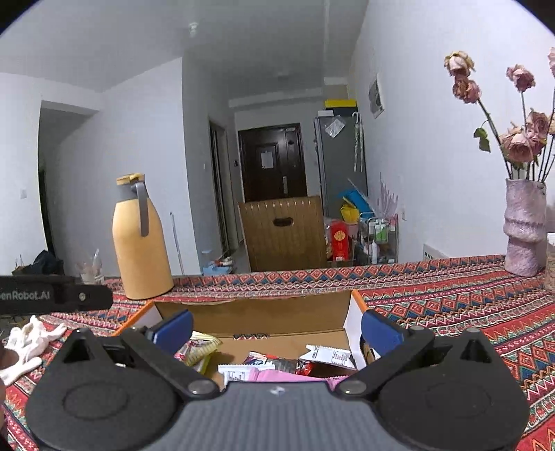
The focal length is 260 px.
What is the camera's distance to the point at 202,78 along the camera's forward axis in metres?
2.869

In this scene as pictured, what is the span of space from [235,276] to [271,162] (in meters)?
4.292

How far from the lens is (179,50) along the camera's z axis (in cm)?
211.8

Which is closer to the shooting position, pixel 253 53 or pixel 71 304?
pixel 71 304

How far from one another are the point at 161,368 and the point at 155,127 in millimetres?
3118

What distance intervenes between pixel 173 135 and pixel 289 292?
8.659ft

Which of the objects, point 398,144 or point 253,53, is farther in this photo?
point 253,53

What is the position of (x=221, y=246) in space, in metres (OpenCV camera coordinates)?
(-0.795, -0.052, 3.570)

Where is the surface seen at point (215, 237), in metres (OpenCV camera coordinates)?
(-0.839, -0.179, 3.376)

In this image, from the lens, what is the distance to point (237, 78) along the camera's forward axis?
3301mm

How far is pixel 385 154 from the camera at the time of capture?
1.981m

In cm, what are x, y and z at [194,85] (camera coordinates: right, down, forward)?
(-106.2, -207.9, 263.7)

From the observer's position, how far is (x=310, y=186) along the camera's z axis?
465.0 centimetres

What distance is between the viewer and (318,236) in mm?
1190

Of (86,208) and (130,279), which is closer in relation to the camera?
(130,279)

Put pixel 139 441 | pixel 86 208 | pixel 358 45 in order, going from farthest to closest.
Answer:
pixel 86 208 > pixel 358 45 > pixel 139 441

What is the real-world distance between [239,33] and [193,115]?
3.769ft

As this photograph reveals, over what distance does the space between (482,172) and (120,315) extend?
1247 mm

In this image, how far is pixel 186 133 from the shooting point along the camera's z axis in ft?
8.311

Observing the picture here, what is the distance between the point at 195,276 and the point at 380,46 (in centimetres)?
209.4

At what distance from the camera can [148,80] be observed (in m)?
2.316

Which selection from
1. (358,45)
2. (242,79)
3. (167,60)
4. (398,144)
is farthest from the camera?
(242,79)

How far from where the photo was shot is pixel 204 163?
306.7 centimetres
